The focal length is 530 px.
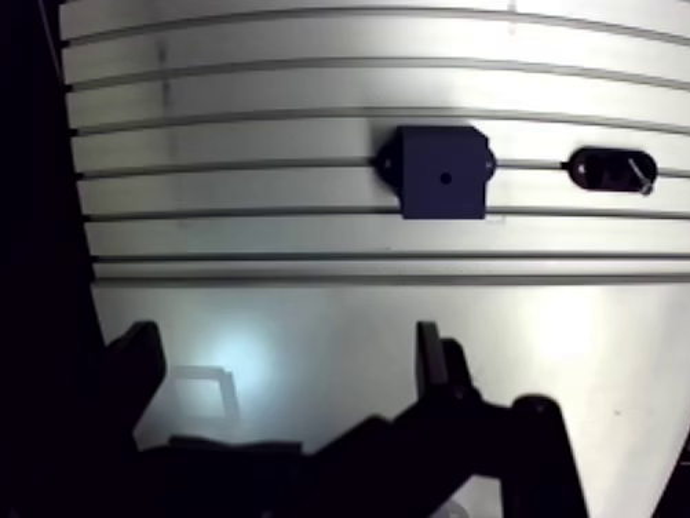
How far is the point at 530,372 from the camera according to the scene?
58.8cm

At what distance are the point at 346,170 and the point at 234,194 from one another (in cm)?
11.8

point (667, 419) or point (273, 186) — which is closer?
point (273, 186)

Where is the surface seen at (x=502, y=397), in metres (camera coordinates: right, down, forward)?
(0.188, 0.167, 0.603)

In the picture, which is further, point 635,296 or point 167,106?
point 635,296

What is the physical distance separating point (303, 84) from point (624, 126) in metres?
0.33

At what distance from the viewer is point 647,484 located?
0.66 meters

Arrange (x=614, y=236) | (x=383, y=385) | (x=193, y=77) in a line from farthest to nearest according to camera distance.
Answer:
1. (x=383, y=385)
2. (x=614, y=236)
3. (x=193, y=77)

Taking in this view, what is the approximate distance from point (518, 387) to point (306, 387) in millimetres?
253

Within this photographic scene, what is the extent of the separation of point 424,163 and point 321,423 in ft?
1.16

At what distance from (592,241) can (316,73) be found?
1.125 ft

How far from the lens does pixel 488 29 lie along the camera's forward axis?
1.504ft

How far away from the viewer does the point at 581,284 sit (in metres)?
0.54

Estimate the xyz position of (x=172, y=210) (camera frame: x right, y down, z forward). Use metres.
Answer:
(-0.186, -0.053, 0.548)

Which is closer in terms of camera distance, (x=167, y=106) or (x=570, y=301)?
(x=167, y=106)

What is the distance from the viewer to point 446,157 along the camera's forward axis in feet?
1.45

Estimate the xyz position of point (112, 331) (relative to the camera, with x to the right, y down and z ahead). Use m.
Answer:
(-0.284, 0.086, 0.594)

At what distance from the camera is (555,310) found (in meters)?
0.56

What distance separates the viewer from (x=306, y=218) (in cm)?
54.3

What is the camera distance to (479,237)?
541 mm

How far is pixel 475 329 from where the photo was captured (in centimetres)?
57.0

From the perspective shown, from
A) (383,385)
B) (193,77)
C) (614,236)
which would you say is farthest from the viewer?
(383,385)

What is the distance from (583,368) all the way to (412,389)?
8.31 inches
